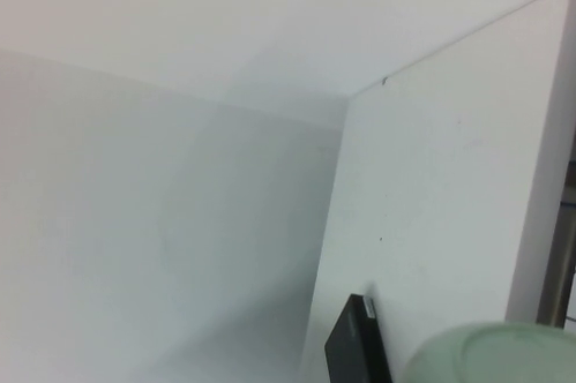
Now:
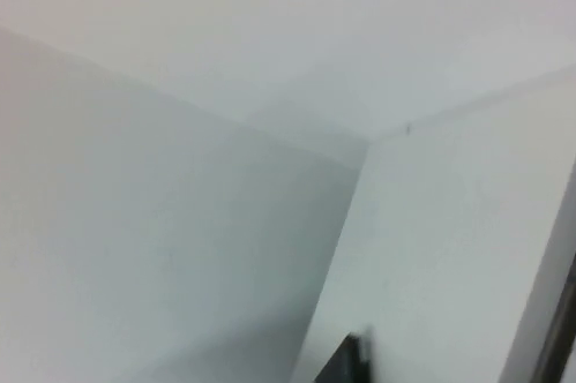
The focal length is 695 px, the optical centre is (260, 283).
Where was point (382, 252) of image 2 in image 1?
[375, 207]
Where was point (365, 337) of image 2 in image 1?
[368, 295]
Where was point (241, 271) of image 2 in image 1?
[239, 248]
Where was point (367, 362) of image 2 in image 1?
[374, 319]
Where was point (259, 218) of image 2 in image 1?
[248, 193]
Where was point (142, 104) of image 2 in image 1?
[114, 94]
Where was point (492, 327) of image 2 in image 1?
[492, 264]
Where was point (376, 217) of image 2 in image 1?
[365, 173]
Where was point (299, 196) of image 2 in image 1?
[286, 164]
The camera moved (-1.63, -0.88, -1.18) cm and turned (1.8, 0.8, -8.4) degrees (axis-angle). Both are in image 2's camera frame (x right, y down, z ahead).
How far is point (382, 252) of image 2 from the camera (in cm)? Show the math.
In image 1: (375, 207)
Lens distortion: small
Without the rotation = (375, 207) rotated by (-1.8, -0.8, 8.4) degrees = (373, 246)
Disparity in x = 373 − 382 = -9 px, too small to triangulate
Depth ≈ 107.4 cm
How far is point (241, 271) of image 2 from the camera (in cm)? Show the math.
In image 1: (239, 248)
Lens distortion: small
Without the rotation = (239, 248) rotated by (-1.8, -0.8, 8.4) degrees = (233, 266)
Disparity in x = 233 − 241 = -8 px, too small to triangulate
Depth ≈ 140.0 cm
